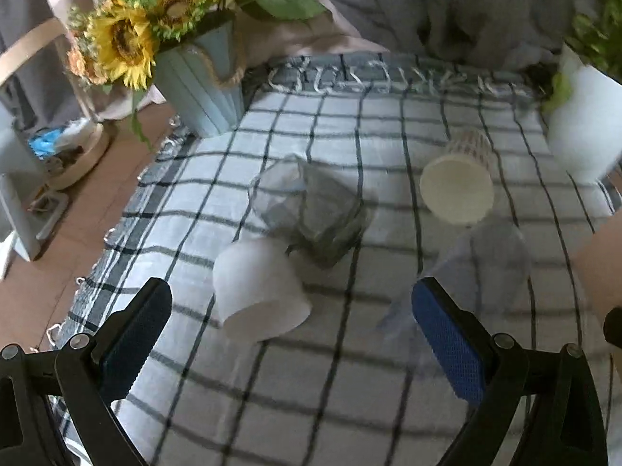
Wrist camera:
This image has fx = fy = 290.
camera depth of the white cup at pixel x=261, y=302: 7 in
